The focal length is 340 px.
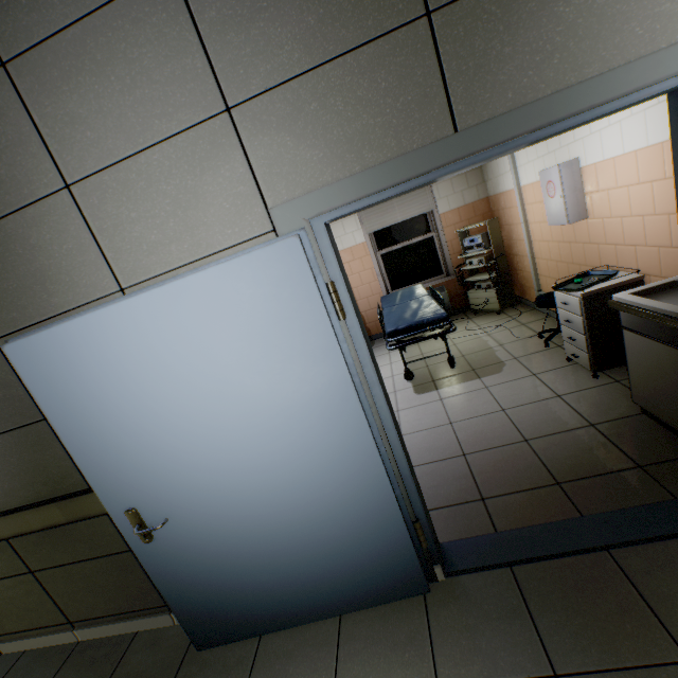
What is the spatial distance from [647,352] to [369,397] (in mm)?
2018

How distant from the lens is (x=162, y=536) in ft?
5.91

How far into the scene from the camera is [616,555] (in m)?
1.77

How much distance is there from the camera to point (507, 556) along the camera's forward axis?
192 cm

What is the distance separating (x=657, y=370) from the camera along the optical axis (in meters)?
2.23

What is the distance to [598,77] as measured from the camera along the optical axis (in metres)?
1.20

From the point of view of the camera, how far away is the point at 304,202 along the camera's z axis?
4.64 feet

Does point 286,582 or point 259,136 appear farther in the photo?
point 286,582

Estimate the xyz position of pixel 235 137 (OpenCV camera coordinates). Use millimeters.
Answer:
(-423, -826, 1388)

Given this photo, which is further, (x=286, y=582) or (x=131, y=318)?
(x=286, y=582)

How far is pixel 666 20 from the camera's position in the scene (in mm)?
1158

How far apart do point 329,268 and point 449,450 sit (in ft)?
7.17

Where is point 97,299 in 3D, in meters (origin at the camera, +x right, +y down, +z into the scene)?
(-1.18, -0.19, 1.66)

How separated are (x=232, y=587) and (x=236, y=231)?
1908 millimetres

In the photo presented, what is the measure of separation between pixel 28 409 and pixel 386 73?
2.45 metres

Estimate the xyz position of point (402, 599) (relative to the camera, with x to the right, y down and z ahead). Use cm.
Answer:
(36, 148, 193)

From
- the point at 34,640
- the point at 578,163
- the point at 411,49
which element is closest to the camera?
the point at 411,49

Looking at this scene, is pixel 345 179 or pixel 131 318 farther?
pixel 131 318

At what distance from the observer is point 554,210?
3.57 m

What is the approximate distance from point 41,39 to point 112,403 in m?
1.52

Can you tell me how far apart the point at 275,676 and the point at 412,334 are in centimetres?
312

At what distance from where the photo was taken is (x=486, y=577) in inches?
74.2

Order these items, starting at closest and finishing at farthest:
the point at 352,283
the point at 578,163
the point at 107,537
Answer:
the point at 107,537 → the point at 578,163 → the point at 352,283
